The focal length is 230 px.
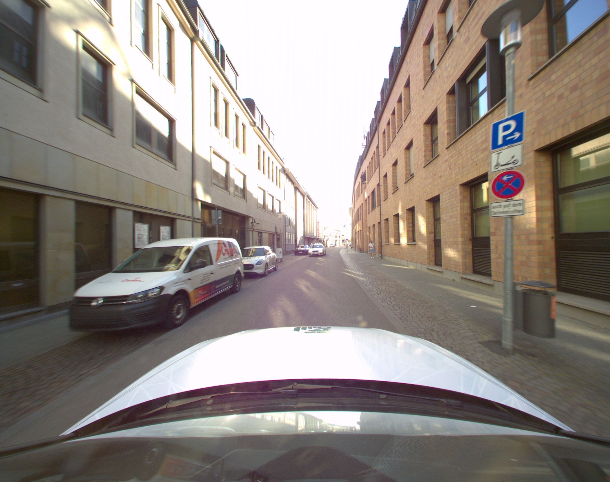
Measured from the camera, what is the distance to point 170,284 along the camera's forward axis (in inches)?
169

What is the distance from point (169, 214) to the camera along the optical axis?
9.67m

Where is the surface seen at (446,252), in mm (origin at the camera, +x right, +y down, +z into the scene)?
(5573, 515, 9294)

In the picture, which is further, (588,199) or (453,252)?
(453,252)

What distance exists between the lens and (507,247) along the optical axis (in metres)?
6.01

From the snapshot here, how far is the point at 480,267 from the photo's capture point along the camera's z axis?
7729 millimetres

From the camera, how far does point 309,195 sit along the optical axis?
5051 cm

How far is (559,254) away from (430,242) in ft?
20.1

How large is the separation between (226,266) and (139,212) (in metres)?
4.28

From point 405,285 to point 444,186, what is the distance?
447 centimetres

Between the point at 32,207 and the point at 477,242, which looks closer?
the point at 32,207

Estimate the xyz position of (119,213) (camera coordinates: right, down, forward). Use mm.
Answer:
(-6013, -828, 7241)

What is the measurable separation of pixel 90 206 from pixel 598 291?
39.5ft

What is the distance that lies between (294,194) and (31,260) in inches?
1339

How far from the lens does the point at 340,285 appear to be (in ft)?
26.2

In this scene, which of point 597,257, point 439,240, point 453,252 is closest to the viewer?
point 597,257

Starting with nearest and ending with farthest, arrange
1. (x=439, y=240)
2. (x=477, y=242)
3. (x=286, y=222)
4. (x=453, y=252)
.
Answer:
(x=477, y=242) → (x=453, y=252) → (x=439, y=240) → (x=286, y=222)

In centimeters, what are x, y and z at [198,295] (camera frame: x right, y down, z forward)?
(-254, 126, 525)

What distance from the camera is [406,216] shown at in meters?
14.2

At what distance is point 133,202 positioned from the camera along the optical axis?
7.81 metres

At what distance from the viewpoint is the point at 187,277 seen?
4.80 m

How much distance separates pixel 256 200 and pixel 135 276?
17235mm

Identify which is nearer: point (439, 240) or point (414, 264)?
point (439, 240)
